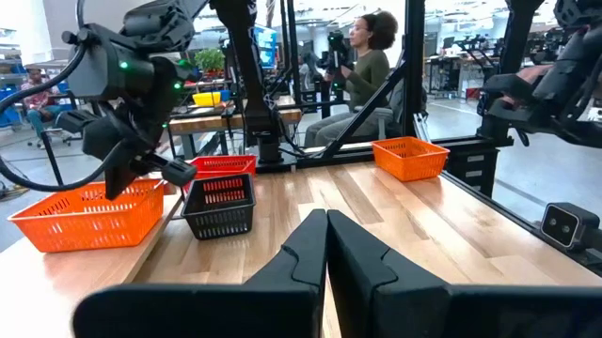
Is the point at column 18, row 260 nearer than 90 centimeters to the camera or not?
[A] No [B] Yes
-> [B]
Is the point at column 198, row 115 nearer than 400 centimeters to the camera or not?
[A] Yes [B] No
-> [A]
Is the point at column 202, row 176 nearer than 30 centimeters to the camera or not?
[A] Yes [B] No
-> [B]
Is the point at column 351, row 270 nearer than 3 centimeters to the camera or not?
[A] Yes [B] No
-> [B]
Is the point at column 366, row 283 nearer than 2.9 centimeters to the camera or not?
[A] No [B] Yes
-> [A]
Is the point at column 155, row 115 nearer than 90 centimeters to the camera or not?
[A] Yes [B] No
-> [A]
